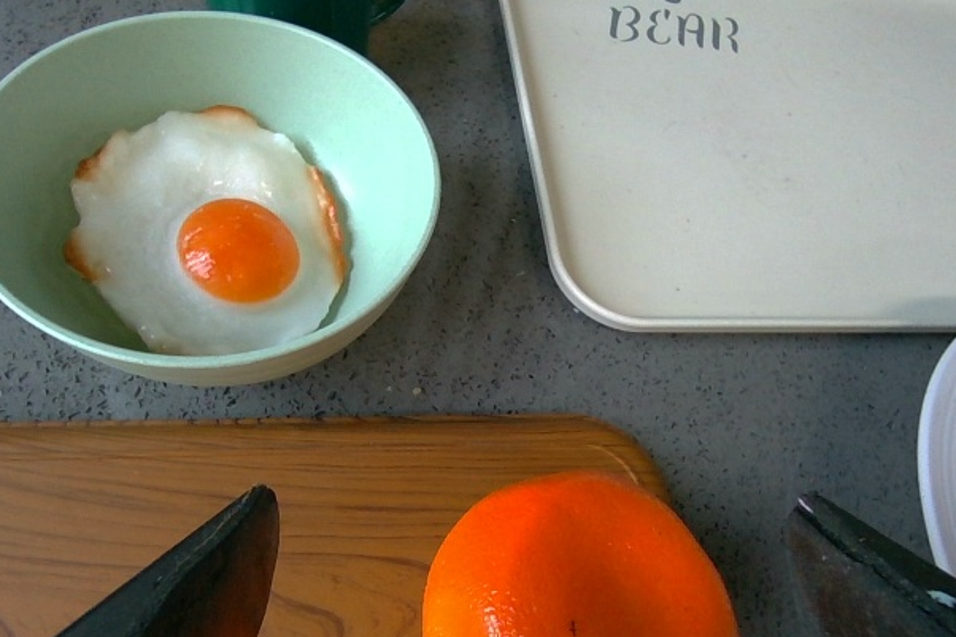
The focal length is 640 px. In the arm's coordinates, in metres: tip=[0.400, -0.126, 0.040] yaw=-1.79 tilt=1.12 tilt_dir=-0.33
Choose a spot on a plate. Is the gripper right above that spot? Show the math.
Plate: at (755, 153)
Spot straight below the gripper: (464, 581)
Error right in the image ≈ 0.147 m
Error up in the image ≈ 0.220 m
Image right, in the arm's axes = (cos(yaw), sin(yaw)) = (cos(-1.79), sin(-1.79)) = (-0.217, -0.976)
Image up, in the arm's axes = (-sin(yaw), cos(yaw)) = (0.976, -0.217)
Move = error right · image right + error up · image up = 0.147 · (-0.217, -0.976) + 0.220 · (0.976, -0.217) = (0.183, -0.191) m
Target = tip + move = (0.400, -0.126) + (0.183, -0.191) = (0.583, -0.317) m
Distance to move = √(0.183² + (-0.191)²) = 0.265 m
Lined up (within 0.02 m)? 0.265 ≥ 0.02, so no
